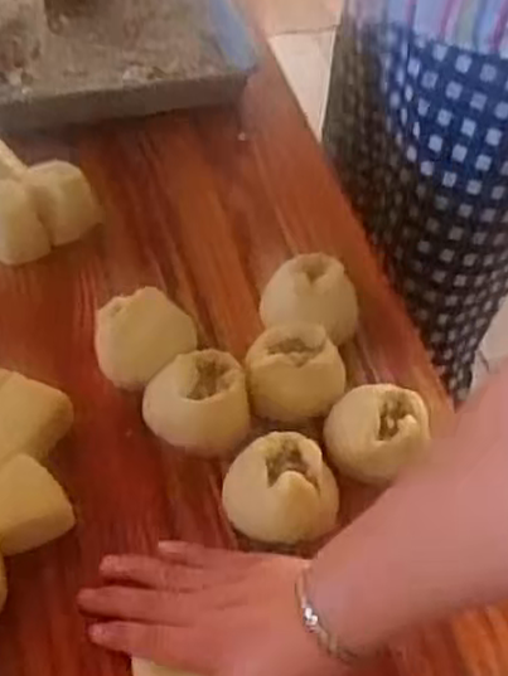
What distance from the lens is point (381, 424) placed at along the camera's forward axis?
0.62m

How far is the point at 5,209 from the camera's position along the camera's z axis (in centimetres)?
75.0

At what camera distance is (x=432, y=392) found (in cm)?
71.4

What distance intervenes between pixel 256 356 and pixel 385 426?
0.346ft

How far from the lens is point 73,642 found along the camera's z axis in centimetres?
55.7

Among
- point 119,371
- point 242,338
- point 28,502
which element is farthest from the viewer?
point 242,338

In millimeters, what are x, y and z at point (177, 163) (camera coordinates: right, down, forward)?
(-73, -164, 866)

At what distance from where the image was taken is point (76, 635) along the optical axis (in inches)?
22.11

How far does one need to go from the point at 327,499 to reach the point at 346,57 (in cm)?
69.4

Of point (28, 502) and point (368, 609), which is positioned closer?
point (368, 609)

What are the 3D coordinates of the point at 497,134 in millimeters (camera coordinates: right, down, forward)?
(239, -199, 908)

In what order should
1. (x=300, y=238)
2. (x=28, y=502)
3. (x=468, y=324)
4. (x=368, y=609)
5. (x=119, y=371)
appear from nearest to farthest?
(x=368, y=609) < (x=28, y=502) < (x=119, y=371) < (x=300, y=238) < (x=468, y=324)

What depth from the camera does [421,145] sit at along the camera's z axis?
94.3 cm

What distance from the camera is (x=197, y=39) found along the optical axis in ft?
3.35

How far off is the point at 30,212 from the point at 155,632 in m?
0.39

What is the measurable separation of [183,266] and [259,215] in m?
0.11

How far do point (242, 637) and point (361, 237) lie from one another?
16.80 inches

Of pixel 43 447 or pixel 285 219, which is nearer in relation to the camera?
pixel 43 447

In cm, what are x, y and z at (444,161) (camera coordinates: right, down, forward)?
(19.4, -17.9, 94.0)

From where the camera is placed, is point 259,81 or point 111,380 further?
point 259,81

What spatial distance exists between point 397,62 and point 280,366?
459 millimetres

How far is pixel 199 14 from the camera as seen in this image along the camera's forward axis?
1.07 metres

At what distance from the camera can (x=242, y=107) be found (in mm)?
900
